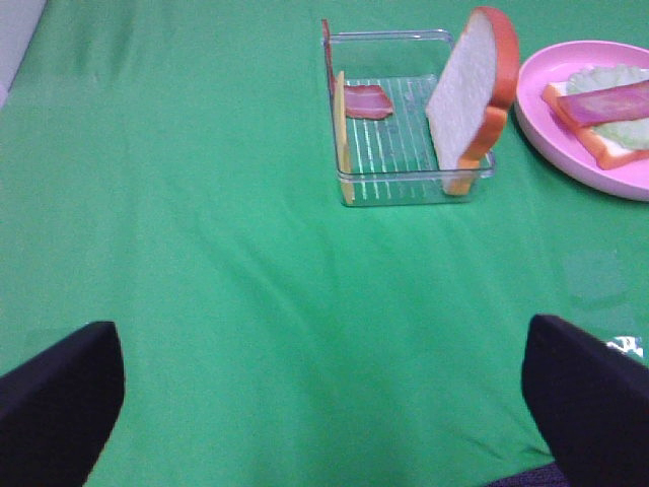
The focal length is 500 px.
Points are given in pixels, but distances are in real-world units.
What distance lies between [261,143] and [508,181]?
23.8 cm

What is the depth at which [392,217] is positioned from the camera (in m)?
0.443

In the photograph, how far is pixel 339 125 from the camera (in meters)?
0.421

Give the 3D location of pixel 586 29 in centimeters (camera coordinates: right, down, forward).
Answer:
(31.7, -23.0, 60.8)

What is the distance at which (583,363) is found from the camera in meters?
0.097

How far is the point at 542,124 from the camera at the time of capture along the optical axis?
1.648 feet

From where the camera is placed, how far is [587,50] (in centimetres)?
54.8

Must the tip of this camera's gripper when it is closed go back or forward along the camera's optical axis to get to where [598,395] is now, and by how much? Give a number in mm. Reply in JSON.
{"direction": "back", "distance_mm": 28}

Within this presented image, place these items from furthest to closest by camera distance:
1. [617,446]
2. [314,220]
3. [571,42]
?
[571,42], [314,220], [617,446]

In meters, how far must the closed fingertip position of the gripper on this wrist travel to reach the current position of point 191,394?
0.265

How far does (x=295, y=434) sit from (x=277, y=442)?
13 millimetres

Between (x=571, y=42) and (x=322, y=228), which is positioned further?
(x=571, y=42)

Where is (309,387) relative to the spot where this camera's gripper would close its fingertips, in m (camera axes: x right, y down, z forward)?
(-0.009, 0.086, 0.236)

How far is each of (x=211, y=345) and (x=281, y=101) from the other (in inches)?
10.58

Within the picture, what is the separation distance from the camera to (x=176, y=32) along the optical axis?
58.9cm

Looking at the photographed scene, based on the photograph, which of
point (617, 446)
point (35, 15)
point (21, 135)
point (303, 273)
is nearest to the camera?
point (617, 446)

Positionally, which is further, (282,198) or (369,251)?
(282,198)

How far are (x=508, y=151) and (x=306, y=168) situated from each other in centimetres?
19.8

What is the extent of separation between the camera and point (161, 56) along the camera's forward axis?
1.849 feet

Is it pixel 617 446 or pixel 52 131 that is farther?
pixel 52 131

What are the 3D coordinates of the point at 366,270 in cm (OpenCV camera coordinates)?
(3.6, 4.1, 41.2)

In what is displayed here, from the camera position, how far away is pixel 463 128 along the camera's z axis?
1.369 feet

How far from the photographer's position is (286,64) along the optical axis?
56.1cm

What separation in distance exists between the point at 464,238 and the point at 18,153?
1.370 feet

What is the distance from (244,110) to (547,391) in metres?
0.453

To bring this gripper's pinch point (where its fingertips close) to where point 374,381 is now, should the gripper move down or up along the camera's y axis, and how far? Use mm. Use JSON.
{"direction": "down", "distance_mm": 84}

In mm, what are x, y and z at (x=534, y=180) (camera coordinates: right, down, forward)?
(199, -38, 471)
